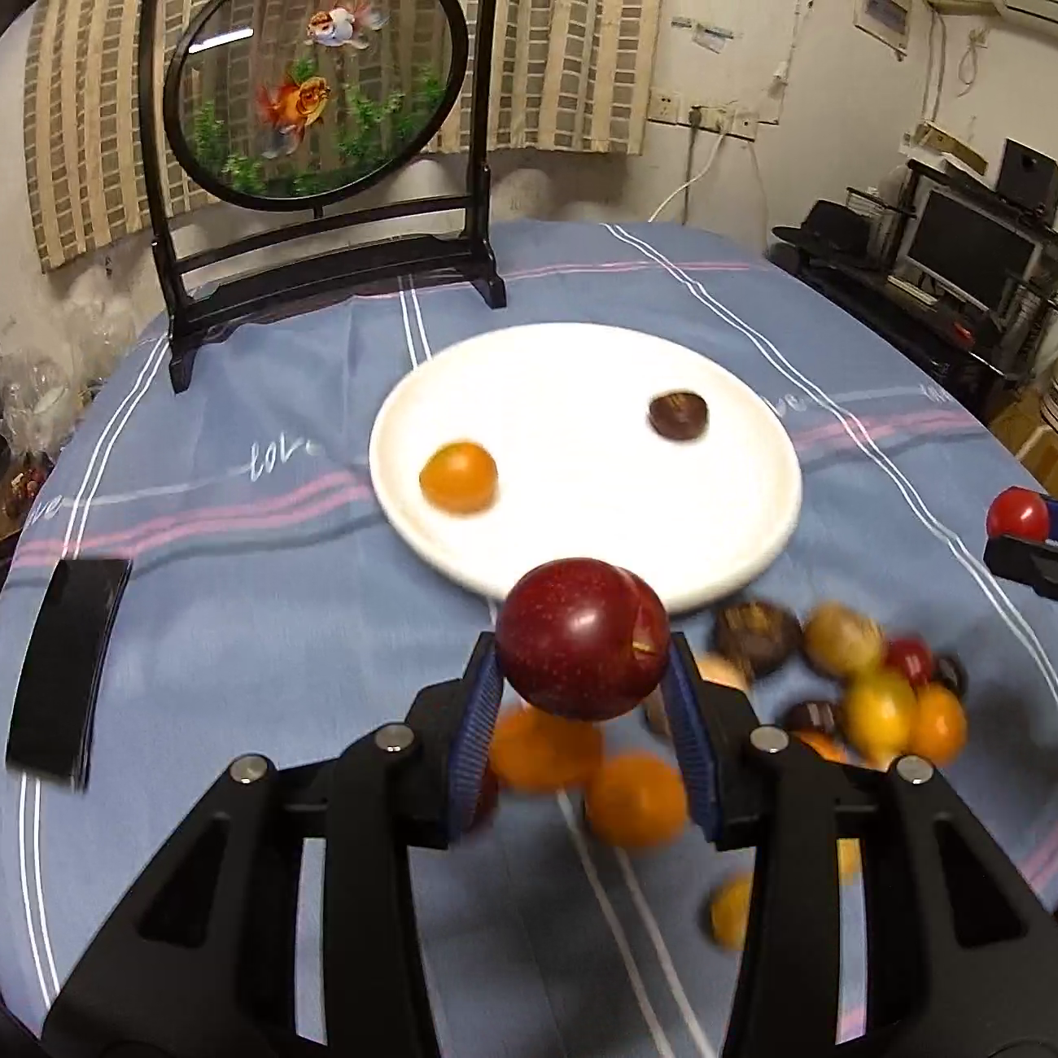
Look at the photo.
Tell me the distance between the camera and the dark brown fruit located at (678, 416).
Approximately 32.1 cm.
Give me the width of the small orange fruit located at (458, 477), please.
Approximately 4.2 cm.
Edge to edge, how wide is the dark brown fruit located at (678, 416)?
Approximately 4.1 cm.
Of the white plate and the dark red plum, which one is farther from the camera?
The white plate.
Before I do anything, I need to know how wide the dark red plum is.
Approximately 3.8 cm.
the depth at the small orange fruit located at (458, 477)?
Approximately 25.4 cm.
